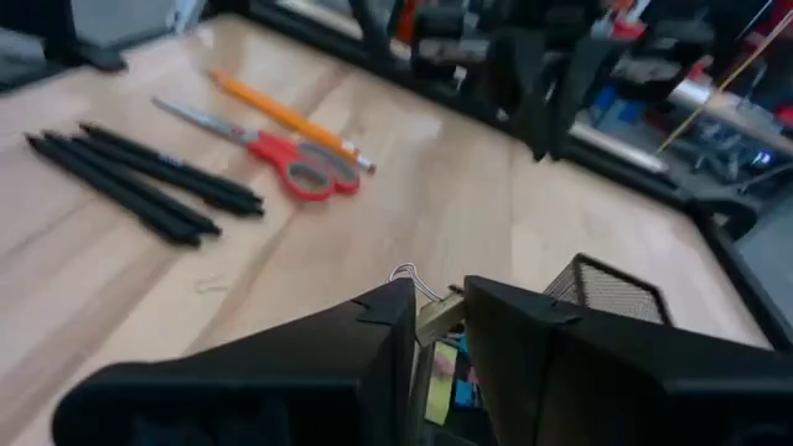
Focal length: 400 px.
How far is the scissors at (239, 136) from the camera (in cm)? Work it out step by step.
Actual size ~ 18.2 cm
Opposite edges: (168, 101), (350, 192)
Apparent size = sqrt((350 - 168)**2 + (192 - 101)**2) = 203 px
Depth = focal length * actual size / apparent size = 400 * 18.2 / 203 = 35.9 cm
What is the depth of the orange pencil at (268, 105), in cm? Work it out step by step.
Actual size ~ 20.4 cm
Opposite edges: (208, 72), (376, 166)
Apparent size = sqrt((376 - 208)**2 + (166 - 72)**2) = 193 px
Depth = focal length * actual size / apparent size = 400 * 20.4 / 193 = 42.3 cm
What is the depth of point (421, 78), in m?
0.312
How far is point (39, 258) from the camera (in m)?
0.221
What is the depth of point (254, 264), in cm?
26.8
